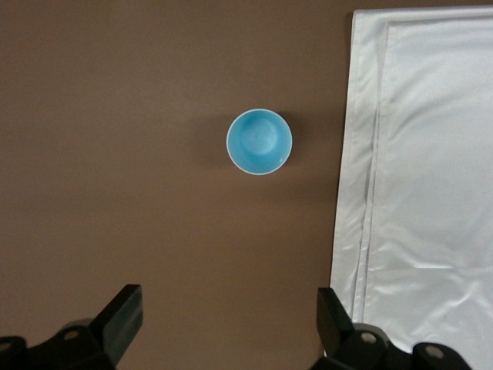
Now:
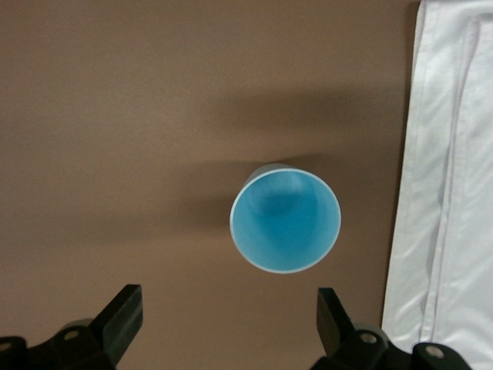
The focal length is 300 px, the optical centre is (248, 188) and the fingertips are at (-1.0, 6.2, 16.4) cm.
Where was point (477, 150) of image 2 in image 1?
[395, 111]
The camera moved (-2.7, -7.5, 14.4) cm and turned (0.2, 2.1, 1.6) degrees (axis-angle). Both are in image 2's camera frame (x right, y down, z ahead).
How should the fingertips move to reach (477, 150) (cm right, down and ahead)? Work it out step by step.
Same point in image 1: (395, 111)
Lens distortion: small
With the camera's turn undone = (395, 111) rotated by (-0.2, -2.1, -1.6) degrees = (379, 110)
Disparity in x = 379 - 477 = -98 px
Pixels from centre = 379 - 248 = 131 px
Depth = (focal length * move right - pixels from centre * move ahead) / disparity = (300 * (-2.7) - 131 * 14.4) / (-98) = (-810 - 1886.4) / (-98) = -2696.4 / (-98) = 27.5 cm
Right of the camera: about 21.3 cm
Down from the camera: about -3.5 cm
From the fingertips = (right, down, depth) - fingertips = (21.3, -3.5, 27.5) - (-1.0, 6.2, 16.4) = (22.3, -9.7, 11.1) cm
Would closing now pinch that exact spot? no
